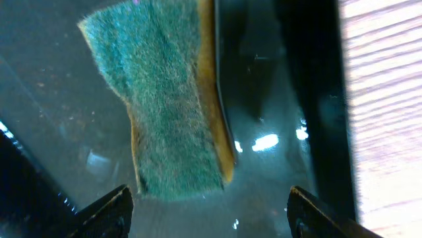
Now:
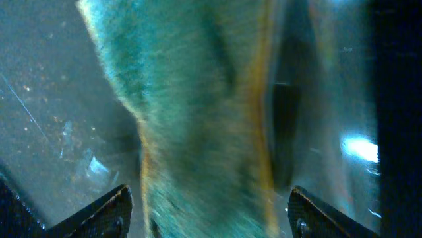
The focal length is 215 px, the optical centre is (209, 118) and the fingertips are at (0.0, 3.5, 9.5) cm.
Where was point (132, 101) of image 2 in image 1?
[118, 89]
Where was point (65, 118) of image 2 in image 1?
[71, 106]
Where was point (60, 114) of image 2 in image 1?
[67, 103]
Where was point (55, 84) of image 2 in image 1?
[61, 80]
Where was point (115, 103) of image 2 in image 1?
[107, 90]
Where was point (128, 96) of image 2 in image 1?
[115, 86]
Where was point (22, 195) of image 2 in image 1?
[43, 169]
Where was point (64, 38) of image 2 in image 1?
[67, 44]
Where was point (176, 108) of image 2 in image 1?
[148, 92]
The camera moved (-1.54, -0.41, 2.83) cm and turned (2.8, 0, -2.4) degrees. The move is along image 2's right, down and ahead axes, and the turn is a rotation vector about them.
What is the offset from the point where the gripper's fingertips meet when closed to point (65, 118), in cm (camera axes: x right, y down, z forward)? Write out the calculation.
Same point in image 1: (71, 106)
Lens distortion: small
Without the rotation = (71, 106) rotated by (-2.8, 0, 2.4) degrees = (72, 111)
Shift in x = 72 − 65 = 7 px, too small to triangulate
Depth ≈ 9.3 cm
Right of the camera = (x − centre x) × depth / focal length = (65 − 209) × 9.3 / 215 = -6.2 cm
Down from the camera = (y − centre y) × depth / focal length = (118 − 118) × 9.3 / 215 = 0.0 cm
Offset = (right, down, depth) − fingertips = (-6.2, 0.0, 9.3) − (0.0, 3.5, 9.5) = (-6.2, -3.5, -0.2) cm
Would closing now pinch that exact spot? no
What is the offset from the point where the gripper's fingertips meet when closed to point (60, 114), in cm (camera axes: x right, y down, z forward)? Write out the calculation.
Same point in image 1: (67, 103)
Lens distortion: small
Without the rotation = (67, 103) rotated by (-2.8, 0, 2.4) degrees = (68, 108)
Shift in x = 68 − 60 = 8 px, too small to triangulate
Depth ≈ 9.3 cm
Right of the camera = (x − centre x) × depth / focal length = (60 − 209) × 9.3 / 215 = -6.4 cm
Down from the camera = (y − centre y) × depth / focal length = (114 − 118) × 9.3 / 215 = -0.2 cm
Offset = (right, down, depth) − fingertips = (-6.4, -0.2, 9.3) − (0.0, 3.5, 9.5) = (-6.4, -3.7, -0.2) cm
Would closing now pinch that exact spot? no
